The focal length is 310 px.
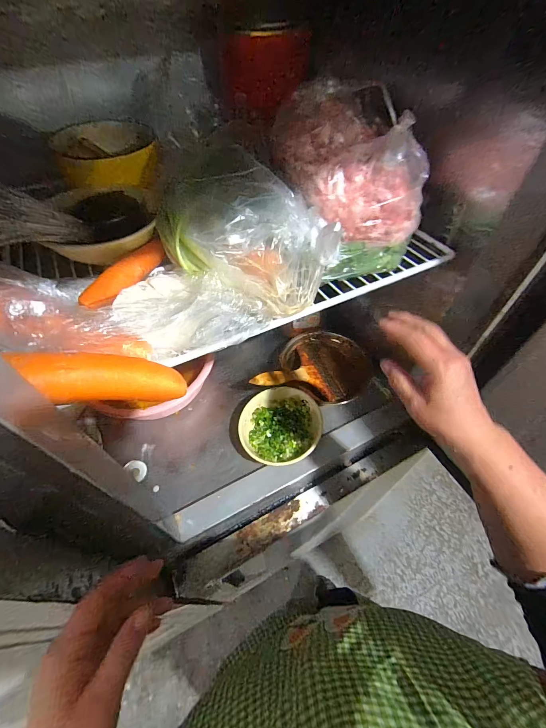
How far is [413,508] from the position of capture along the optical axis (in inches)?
54.24

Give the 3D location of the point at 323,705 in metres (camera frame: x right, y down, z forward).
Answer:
(0.032, 0.212, 0.193)

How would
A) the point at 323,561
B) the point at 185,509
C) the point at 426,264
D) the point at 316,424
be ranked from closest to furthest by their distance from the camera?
the point at 426,264
the point at 185,509
the point at 316,424
the point at 323,561

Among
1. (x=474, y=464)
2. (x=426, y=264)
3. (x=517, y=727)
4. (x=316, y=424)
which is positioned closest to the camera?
(x=517, y=727)

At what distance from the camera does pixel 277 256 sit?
323 mm

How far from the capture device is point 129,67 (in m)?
0.515

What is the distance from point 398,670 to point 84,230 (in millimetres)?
500

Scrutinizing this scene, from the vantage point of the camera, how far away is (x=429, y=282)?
0.492m

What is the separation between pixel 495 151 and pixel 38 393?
0.526m

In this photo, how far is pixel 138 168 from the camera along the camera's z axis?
0.456 meters

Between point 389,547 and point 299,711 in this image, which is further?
point 389,547

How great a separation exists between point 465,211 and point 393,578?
1.357 metres

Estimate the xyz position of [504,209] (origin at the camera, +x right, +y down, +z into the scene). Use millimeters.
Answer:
(274, -182, 367)

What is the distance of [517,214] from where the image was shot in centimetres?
35.8

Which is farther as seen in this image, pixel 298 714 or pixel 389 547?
pixel 389 547

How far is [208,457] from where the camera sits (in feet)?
2.053

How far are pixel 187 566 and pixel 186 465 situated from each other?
0.172 meters

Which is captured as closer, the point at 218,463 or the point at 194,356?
the point at 194,356

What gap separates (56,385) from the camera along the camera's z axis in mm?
247

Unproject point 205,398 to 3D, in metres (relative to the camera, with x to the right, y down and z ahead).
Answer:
(-0.153, 0.079, 0.701)

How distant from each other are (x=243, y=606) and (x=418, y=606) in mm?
672

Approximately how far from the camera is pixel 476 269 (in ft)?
1.386

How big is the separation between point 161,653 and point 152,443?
1.002m
